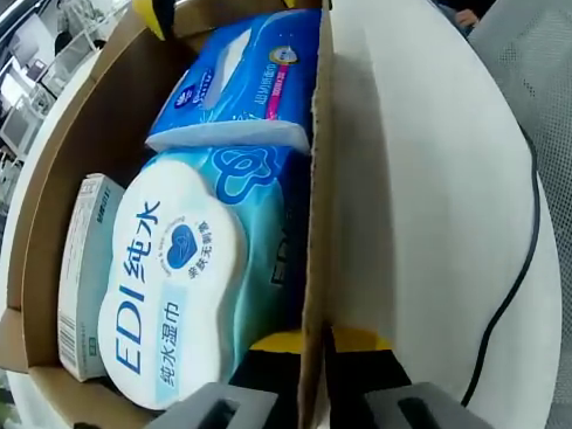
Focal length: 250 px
**What depth would a depth sensor at the camera report for the point at (487, 178)?
(1) 12.0 cm (2) 7.7 cm**
1

**The point at (256, 325) and the point at (487, 178): distance?
(1) 4.8 cm (2) 15.9 cm (3) 7.2 cm (4) 10.7 cm**
2

**For this photo, is the point at (347, 115) or the point at (153, 351) closer to the camera?
(1) the point at (153, 351) (2) the point at (347, 115)**
1

**Estimate the distance between the camera and the point at (307, 22).
(1) 23.6 cm (2) 12.9 cm (3) 42.8 cm (4) 7.1 cm**
2

**What distance separates the point at (356, 333) from the camera?
(1) 4.6 cm (2) 8.4 cm**
2

**The point at (153, 351) and the point at (356, 333): distance?
(1) 4.2 cm (2) 7.9 cm**
2

**what is distance of the point at (256, 325) to the camera
(1) 5.3 cm (2) 3.4 cm (3) 8.3 cm (4) 2.2 cm**
3

**dist the point at (307, 22) to the point at (347, 115)?
(1) 7.4 cm (2) 5.2 cm (3) 10.5 cm (4) 3.7 cm**
1

